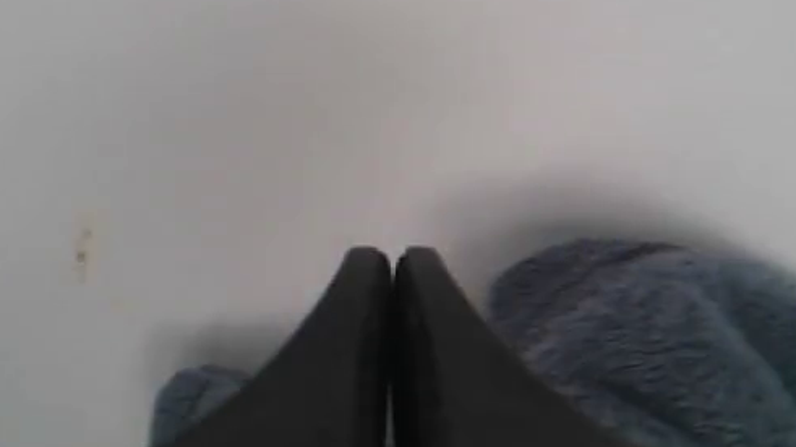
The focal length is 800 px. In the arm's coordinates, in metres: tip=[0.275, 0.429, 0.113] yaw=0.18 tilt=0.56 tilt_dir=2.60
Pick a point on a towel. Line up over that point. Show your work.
Towel: pixel (707, 352)
Where the gripper would land: (538, 256)
Error right in the picture ≈ 0.041 m
Error up in the picture ≈ -0.014 m
Picture right, in the arm's axes = (cos(yaw), sin(yaw)) = (cos(0.18), sin(0.18)) = (0.984, 0.179)
Picture up, in the arm's axes = (-sin(yaw), cos(yaw)) = (-0.179, 0.984)
Move = error right · picture right + error up · picture up = 0.041 · (0.984, 0.179) + (-0.014) · (-0.179, 0.984) = (0.043, -0.006) m
Target = tip + move = (0.275, 0.429) + (0.043, -0.006) = (0.318, 0.423) m
Length of the move = √(0.043² + (-0.006)²) = 0.043 m
Lined up before the move (within 0.02 m)? 0.043 ≥ 0.02, so no
